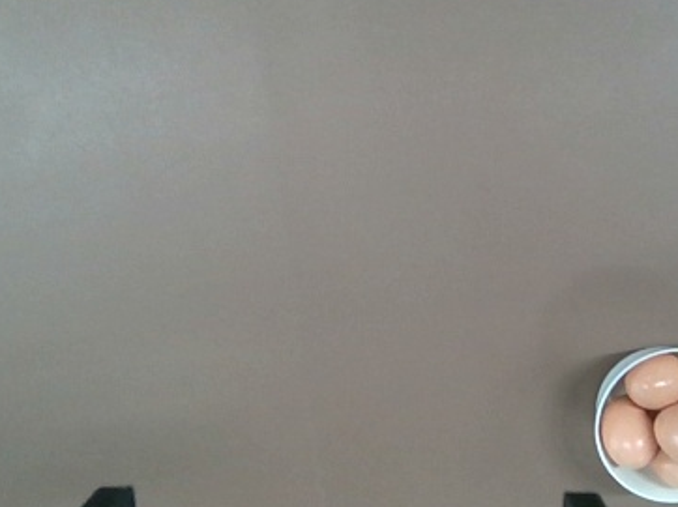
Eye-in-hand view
Along the viewing direction, how far away is the spot at pixel (353,360) in m? Answer: I'd estimate 0.575 m.
What is the distance between the spot at pixel (141,463) and the spot at pixel (353,360), measured point to point in m? Answer: Estimated: 0.196 m.
Distance of the spot at pixel (540,429) from the lens in m? Answer: It's 0.566 m away.
What depth would a depth sensor at the camera report for the spot at pixel (652,332) in m? Answer: 0.543 m, roughly.
What's the camera's distance to the spot at pixel (141,463) in m? Answer: Close to 0.609 m.
Find the real distance, not the image one, between the spot at pixel (162,279) and the spot at pixel (540,429). Use m. Answer: 0.321 m or so.
